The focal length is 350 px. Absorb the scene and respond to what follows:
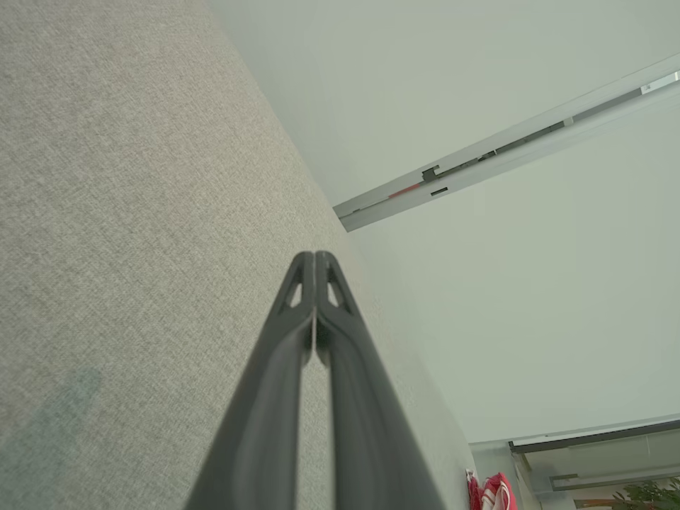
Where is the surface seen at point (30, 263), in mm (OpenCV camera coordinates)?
(-127, 4, 127)

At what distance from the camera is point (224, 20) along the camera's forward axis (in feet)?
1.940

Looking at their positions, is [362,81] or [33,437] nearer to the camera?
[33,437]

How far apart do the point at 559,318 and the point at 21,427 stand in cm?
104.8

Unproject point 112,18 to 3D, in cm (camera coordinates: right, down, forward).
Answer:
(-15.3, -16.1, 20.8)

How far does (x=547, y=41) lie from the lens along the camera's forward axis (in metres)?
0.579

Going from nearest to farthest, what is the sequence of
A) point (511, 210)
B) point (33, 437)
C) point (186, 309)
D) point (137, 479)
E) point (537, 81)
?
point (33, 437), point (137, 479), point (186, 309), point (537, 81), point (511, 210)

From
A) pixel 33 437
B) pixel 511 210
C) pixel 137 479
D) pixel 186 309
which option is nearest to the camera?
pixel 33 437

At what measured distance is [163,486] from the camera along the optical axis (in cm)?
15.1

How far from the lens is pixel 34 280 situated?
0.126 metres

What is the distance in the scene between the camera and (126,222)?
170 millimetres

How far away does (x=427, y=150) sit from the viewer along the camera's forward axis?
0.704 meters

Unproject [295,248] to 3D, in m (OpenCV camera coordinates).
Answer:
(-0.041, -0.006, 0.313)

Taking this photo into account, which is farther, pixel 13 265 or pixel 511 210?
pixel 511 210

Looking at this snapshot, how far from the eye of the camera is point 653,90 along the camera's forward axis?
1.993 feet

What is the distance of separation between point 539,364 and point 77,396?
1133mm

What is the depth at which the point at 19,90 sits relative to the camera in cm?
14.0

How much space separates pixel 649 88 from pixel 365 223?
557 millimetres

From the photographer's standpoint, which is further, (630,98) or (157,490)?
(630,98)

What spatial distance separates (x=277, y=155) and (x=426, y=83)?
41.2 centimetres

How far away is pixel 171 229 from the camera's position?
7.65 inches

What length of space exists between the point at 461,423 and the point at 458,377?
0.251m

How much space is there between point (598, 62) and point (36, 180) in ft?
2.569
